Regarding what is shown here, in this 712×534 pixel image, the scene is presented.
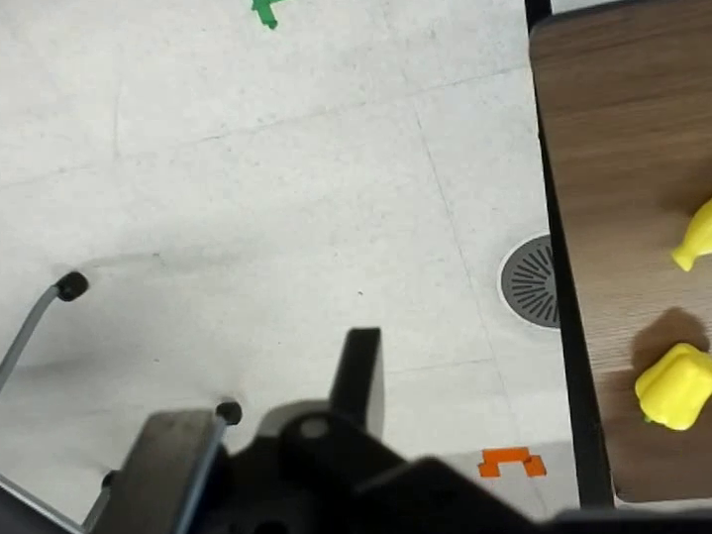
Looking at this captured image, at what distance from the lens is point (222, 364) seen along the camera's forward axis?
1.771m

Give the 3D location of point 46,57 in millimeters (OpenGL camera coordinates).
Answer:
(-536, 367, -1377)

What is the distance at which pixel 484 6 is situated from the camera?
113.1 cm

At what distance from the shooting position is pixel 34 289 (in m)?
1.750

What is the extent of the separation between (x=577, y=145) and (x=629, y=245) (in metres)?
0.089

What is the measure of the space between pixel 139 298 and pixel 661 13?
1.465m

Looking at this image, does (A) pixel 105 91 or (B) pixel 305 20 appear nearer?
(B) pixel 305 20

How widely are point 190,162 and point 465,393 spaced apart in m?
0.779

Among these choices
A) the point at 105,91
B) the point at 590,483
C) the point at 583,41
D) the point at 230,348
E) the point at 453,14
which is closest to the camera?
the point at 583,41

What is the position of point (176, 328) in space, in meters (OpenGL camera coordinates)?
(-0.400, -0.140, -1.731)

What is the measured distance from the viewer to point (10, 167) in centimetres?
154.8

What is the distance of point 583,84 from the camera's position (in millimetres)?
436

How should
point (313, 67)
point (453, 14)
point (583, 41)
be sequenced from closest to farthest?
point (583, 41) < point (453, 14) < point (313, 67)

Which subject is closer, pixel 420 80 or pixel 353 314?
pixel 420 80

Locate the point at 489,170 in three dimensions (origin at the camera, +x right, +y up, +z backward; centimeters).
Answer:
(24.3, 17.5, -129.9)

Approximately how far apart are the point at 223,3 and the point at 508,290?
2.433 ft

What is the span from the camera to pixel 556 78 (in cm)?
43.8

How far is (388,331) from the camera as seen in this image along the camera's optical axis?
5.223 feet

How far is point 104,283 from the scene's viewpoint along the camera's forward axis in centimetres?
168.9

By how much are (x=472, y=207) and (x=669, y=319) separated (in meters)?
0.843

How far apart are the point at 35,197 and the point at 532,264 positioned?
1.009 metres

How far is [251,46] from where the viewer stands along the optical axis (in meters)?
1.269

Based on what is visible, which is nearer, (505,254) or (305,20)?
(305,20)
